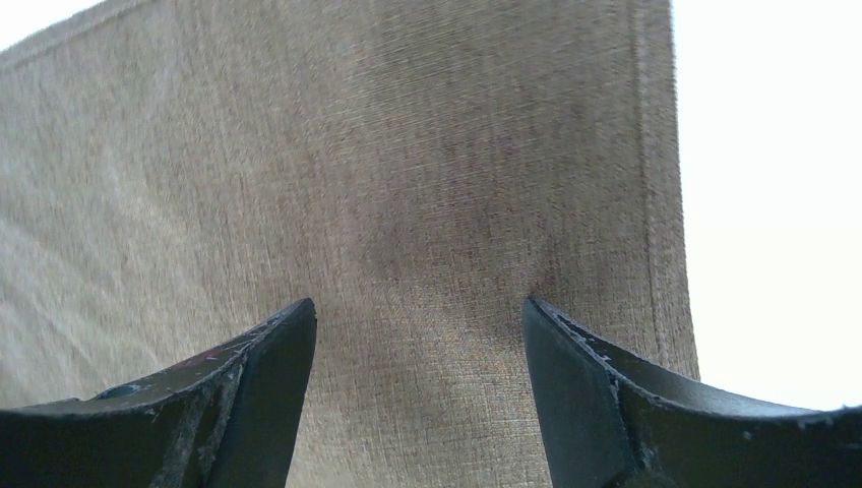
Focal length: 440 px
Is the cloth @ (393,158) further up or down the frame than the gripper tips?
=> Up.
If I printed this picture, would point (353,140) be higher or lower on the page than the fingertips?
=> Higher.
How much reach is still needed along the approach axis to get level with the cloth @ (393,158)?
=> 43 millimetres.
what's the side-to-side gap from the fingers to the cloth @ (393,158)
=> 9 millimetres left.
